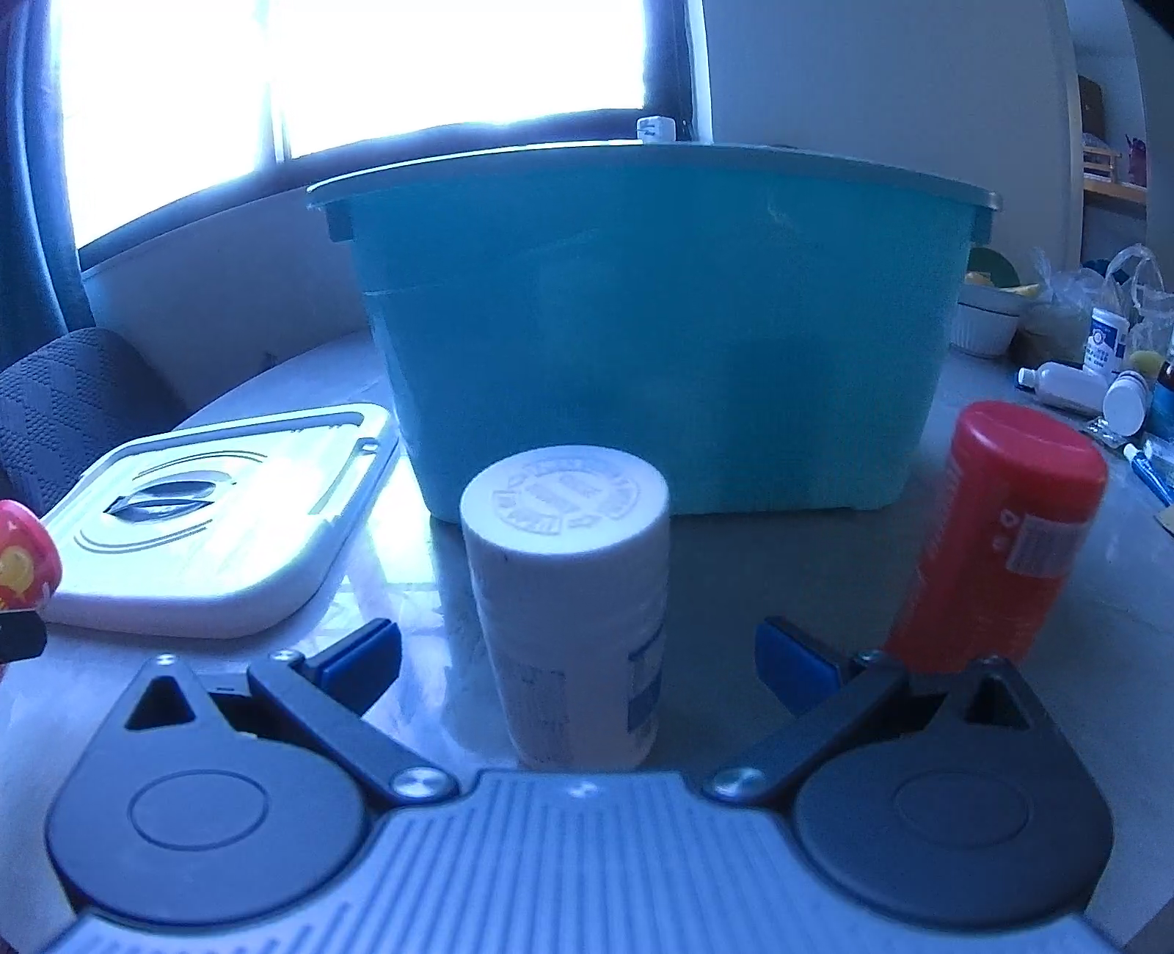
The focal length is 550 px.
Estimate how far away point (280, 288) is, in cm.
72.1
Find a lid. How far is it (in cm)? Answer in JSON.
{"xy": [221, 514], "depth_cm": 26.6}
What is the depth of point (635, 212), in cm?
17.5
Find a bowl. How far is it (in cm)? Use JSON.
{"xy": [984, 316], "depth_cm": 47.0}
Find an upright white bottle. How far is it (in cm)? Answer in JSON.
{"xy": [566, 573], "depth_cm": 10.4}
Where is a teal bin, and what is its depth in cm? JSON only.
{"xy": [661, 331], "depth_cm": 20.5}
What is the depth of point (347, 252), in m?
0.706
